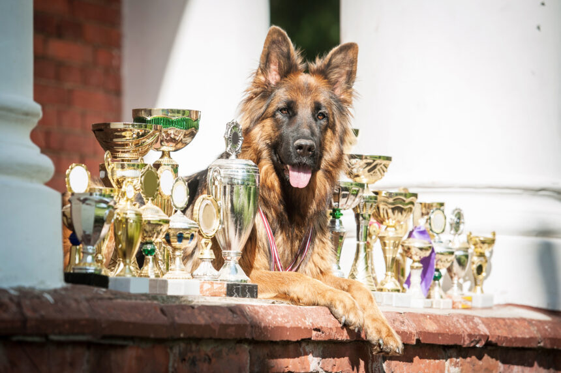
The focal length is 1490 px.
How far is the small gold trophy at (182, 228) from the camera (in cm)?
582.4
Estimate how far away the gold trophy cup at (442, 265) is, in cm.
857.8
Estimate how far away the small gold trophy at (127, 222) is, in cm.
533.6
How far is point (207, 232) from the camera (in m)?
6.016
